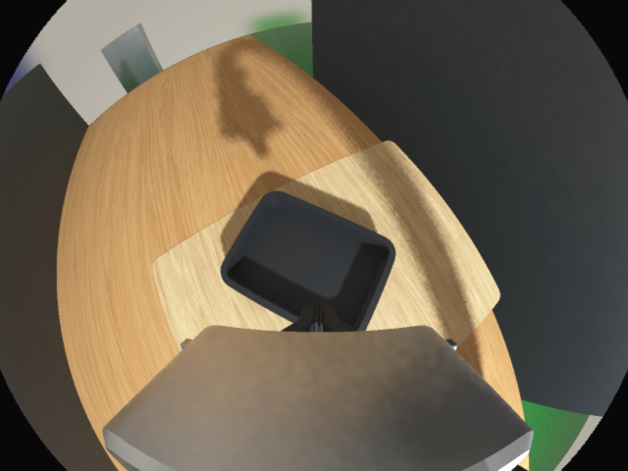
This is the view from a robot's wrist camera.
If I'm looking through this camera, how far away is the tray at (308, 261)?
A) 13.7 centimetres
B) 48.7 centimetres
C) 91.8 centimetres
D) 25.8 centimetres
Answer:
D) 25.8 centimetres
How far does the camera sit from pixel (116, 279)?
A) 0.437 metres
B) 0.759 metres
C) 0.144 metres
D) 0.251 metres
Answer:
D) 0.251 metres
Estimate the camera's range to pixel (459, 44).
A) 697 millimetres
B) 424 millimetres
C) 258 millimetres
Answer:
C) 258 millimetres
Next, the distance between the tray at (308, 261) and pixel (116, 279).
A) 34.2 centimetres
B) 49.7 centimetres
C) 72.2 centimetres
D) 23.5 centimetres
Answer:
A) 34.2 centimetres
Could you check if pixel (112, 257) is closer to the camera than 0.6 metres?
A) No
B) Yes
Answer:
B) Yes
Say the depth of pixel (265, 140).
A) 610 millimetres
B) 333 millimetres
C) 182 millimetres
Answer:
B) 333 millimetres
